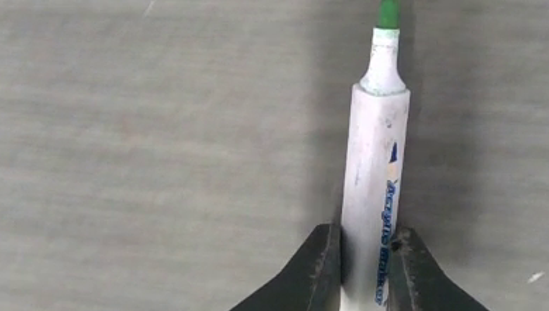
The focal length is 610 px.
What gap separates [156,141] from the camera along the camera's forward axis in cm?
15.9

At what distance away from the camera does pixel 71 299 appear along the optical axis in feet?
0.610

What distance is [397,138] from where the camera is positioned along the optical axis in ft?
0.426

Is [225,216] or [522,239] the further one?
[225,216]

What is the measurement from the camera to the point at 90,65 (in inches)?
6.18

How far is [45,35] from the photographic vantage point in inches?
6.22

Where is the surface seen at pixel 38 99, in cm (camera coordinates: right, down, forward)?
(-5.8, -1.4, 16.5)

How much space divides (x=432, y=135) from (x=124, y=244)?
8.9 centimetres

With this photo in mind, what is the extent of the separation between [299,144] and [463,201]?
42 millimetres

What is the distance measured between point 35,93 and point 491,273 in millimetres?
123

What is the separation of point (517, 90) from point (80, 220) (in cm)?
11.9

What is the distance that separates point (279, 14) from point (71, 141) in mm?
66

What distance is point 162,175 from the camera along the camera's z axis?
0.531ft

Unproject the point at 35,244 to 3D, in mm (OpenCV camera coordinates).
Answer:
(-65, 25, 182)

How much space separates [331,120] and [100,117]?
0.195ft

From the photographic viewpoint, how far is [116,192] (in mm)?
168

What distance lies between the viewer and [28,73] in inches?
6.42

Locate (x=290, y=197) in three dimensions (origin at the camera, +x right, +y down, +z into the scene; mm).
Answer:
(5, 11, 153)

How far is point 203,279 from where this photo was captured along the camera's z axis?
169 millimetres

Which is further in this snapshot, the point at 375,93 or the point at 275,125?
the point at 275,125
